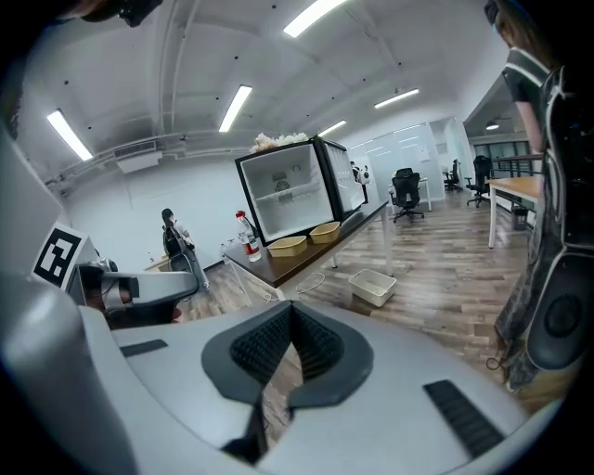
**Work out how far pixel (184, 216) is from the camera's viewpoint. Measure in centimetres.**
284.7 cm.

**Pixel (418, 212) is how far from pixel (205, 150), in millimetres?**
5256 mm.

